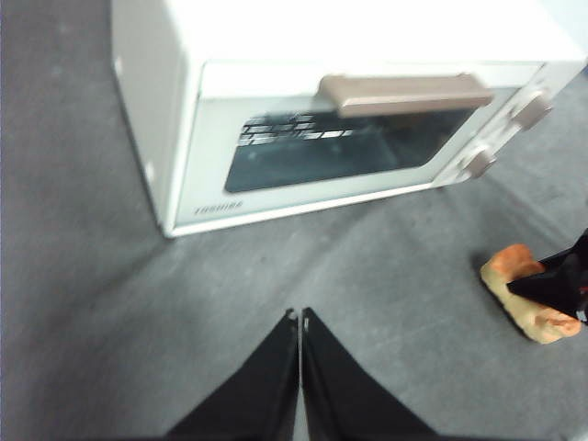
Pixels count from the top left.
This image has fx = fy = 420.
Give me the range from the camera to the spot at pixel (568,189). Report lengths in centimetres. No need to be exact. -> 63 cm.
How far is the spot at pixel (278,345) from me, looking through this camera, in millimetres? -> 95 mm.
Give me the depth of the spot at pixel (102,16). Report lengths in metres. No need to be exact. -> 0.50 m.
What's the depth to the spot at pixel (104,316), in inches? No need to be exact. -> 12 in.
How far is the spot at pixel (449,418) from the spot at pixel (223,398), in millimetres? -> 352 mm.
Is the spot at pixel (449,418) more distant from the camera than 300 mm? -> Yes.
